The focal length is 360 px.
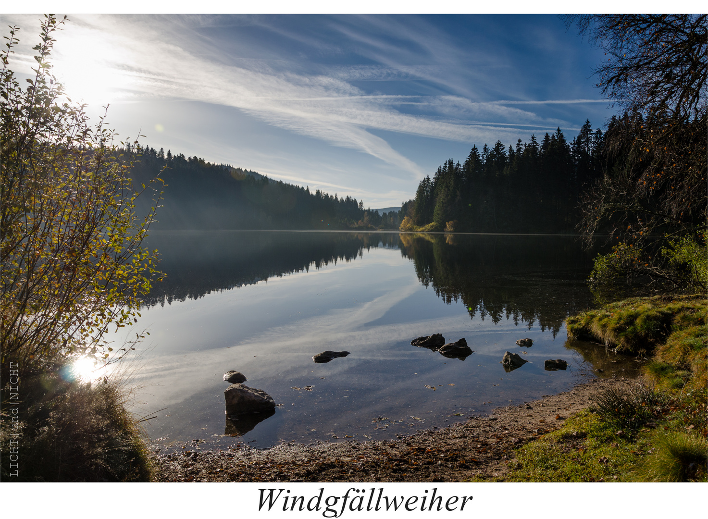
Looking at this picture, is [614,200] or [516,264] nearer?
[614,200]

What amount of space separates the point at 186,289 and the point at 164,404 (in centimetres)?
1813

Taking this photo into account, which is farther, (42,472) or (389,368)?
(389,368)

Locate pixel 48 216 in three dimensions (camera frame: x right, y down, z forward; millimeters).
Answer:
(-4797, -668, 5680)

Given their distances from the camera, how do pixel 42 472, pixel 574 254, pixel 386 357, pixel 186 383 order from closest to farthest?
pixel 42 472 < pixel 186 383 < pixel 386 357 < pixel 574 254

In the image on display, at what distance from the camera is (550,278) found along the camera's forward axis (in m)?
30.4

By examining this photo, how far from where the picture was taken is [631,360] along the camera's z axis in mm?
12281

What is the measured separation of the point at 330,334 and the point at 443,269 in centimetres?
2265

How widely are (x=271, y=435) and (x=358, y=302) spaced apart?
14577 mm

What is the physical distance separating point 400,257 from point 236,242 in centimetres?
4179

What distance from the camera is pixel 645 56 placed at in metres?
7.80

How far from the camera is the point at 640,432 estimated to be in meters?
6.21

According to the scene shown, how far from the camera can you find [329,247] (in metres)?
69.0

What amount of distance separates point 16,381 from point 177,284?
23.8 m

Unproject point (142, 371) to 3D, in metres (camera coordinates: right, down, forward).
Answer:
(-6.89, 3.65, 11.81)

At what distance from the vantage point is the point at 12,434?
4.91 metres

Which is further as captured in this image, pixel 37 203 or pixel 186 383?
pixel 186 383

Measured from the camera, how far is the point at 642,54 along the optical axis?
7820mm

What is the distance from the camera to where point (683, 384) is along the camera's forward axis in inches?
322

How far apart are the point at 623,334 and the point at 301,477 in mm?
12821

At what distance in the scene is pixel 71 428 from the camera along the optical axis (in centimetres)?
567

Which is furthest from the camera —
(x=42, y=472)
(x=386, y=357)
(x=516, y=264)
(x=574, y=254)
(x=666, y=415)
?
(x=574, y=254)

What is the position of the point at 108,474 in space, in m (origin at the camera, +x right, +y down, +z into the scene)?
(-3.74, 3.28, 5.52)
